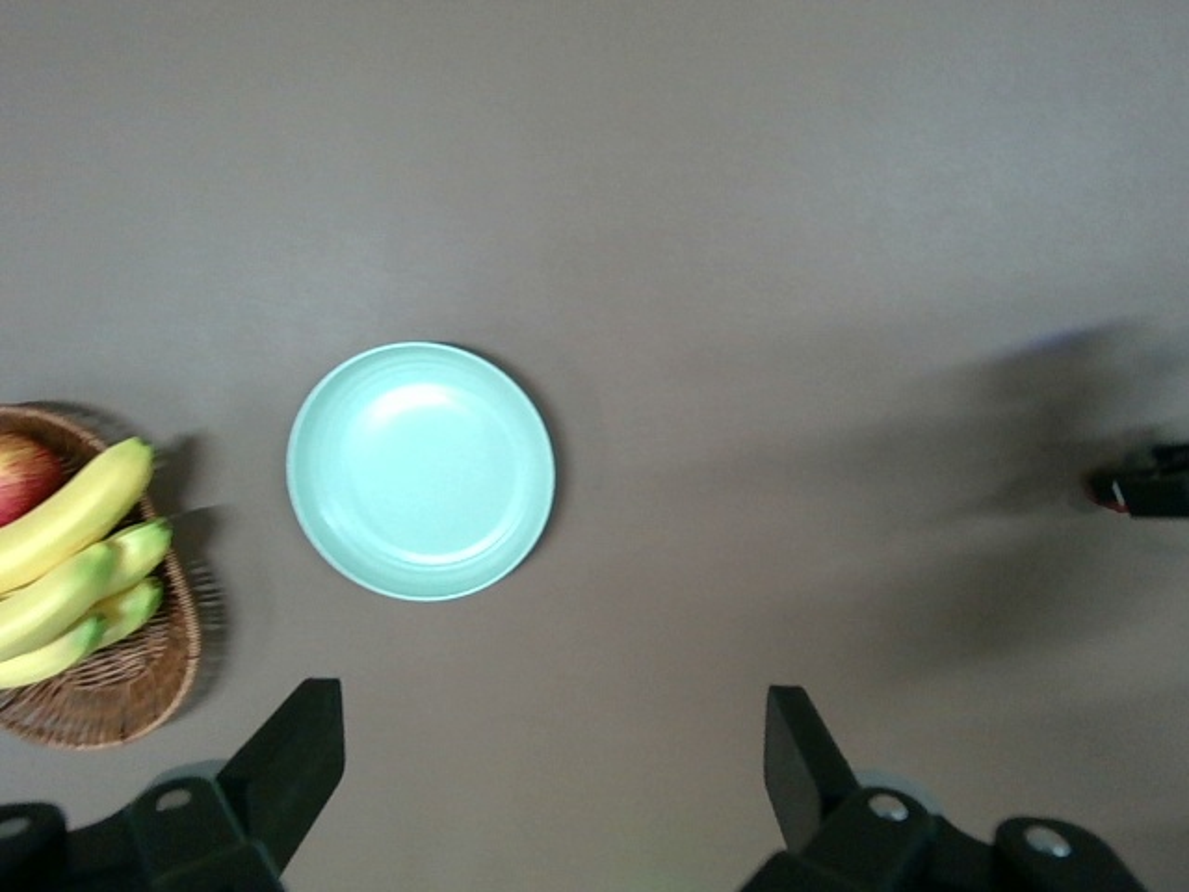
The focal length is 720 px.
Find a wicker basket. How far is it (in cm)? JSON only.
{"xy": [114, 677], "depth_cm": 58.3}
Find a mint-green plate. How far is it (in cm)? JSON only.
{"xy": [422, 469], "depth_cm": 55.6}
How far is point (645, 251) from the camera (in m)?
0.534
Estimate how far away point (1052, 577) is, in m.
0.585
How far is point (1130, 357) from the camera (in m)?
0.554
